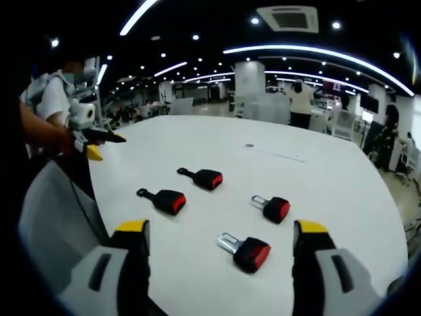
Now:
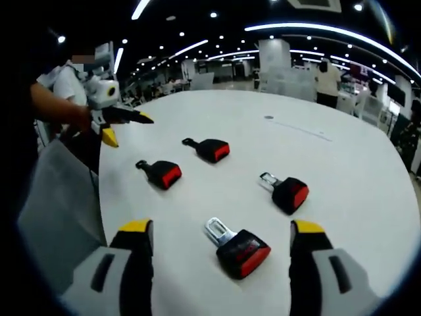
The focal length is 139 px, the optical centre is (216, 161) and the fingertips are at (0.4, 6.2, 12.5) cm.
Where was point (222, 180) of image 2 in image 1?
[221, 204]
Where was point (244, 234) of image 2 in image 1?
[250, 240]
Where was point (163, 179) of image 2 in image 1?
[173, 207]
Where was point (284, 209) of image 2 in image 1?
[273, 220]
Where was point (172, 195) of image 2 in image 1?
[181, 219]
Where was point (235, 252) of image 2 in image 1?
[247, 252]
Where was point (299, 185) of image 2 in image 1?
[283, 202]
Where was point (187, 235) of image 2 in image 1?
[203, 249]
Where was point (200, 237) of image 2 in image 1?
[214, 249]
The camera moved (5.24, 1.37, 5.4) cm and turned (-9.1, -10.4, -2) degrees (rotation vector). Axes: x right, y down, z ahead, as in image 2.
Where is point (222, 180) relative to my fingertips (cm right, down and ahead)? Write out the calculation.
In image 1: (221, 204)
Lens distortion: small
With the camera's turn undone = (221, 204) rotated by (9.1, 10.4, 2) degrees = (245, 182)
Disparity in x = 245 - 222 = 23 px
Pixels from centre = 245 - 216 = 29 px
Depth = (focal length · move right - pixels from centre · move ahead) / disparity = (139 · 5.24 - 29 · 5.4) / 23 = (728.36 - 156.6) / 23 = 571.76 / 23 = 24.9 cm
Right of the camera = (x - centre x) · depth / focal length = (222 - 216) · 24.9 / 139 = 1.1 cm
Down from the camera = (y - centre y) · depth / focal length = (180 - 161) · 24.9 / 139 = 3.4 cm
From the fingertips = (right, down, depth) - fingertips = (1.1, 3.4, 24.9) - (0.4, 6.2, 12.5) = (0.7, -2.8, 12.4) cm
Would closing now pinch that exact spot? no
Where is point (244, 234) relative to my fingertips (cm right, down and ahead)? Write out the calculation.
In image 1: (250, 240)
Lens distortion: too large to triangulate
Estimated depth ≈ 13.8 cm
Right of the camera ≈ 3.1 cm
Down from the camera ≈ 8.2 cm
From the fingertips = (right, down, depth) - fingertips = (3.1, 8.2, 13.8) - (0.4, 6.2, 12.5) = (2.7, 2.0, 1.3) cm
Would closing now pinch that exact spot? no
